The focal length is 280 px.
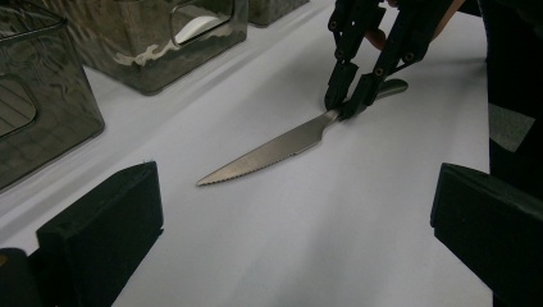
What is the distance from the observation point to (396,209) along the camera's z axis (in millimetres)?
182

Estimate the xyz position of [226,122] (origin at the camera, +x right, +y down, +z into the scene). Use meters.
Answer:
(-0.035, -0.024, 0.222)

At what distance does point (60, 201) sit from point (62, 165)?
0.095 feet

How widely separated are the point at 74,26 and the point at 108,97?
6.2cm

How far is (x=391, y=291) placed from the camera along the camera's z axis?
145mm

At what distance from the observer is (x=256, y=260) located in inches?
5.88

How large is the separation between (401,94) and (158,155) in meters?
0.233

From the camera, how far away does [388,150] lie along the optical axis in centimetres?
21.9

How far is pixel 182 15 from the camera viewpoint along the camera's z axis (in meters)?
0.225

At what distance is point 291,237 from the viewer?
0.527 ft

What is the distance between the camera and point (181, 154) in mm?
195

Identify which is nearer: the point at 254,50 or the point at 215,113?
the point at 215,113

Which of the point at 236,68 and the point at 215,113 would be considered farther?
the point at 236,68

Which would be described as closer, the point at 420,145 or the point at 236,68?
the point at 420,145

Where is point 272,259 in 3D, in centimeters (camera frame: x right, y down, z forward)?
(0.1, 5.8, 15.1)

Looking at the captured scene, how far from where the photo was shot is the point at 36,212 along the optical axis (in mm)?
155

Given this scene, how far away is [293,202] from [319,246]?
3.1 centimetres
